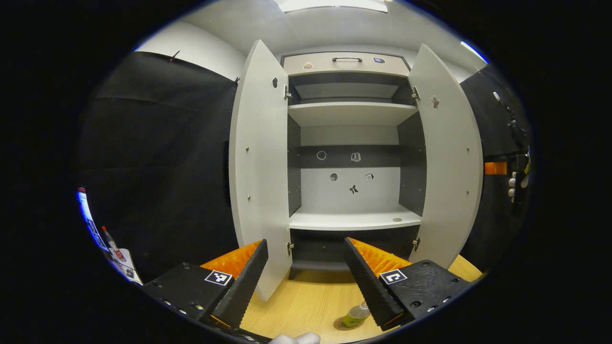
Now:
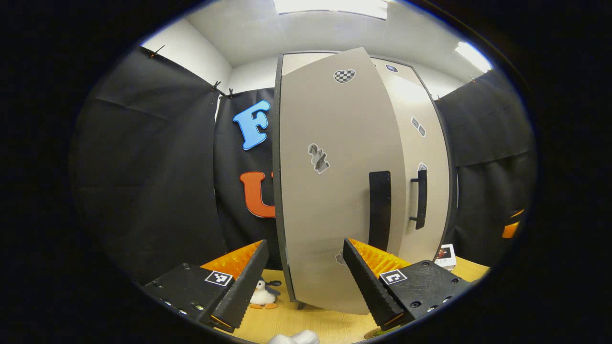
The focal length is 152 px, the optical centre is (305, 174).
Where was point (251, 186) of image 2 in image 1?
hidden
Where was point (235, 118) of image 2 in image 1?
hidden
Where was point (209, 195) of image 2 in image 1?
hidden
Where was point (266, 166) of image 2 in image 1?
hidden
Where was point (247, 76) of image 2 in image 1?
hidden
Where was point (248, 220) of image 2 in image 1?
hidden
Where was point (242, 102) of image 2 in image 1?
hidden
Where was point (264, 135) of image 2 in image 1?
hidden
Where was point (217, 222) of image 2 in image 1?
hidden
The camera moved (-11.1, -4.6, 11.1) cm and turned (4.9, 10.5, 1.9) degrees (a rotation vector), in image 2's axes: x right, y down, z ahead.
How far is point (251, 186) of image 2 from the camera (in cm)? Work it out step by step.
In image 1: hidden, so can't triangulate
Depth by eye ≈ 85.3 cm
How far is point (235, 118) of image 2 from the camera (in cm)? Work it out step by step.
In image 1: hidden, so can't triangulate
Depth by eye ≈ 86.8 cm
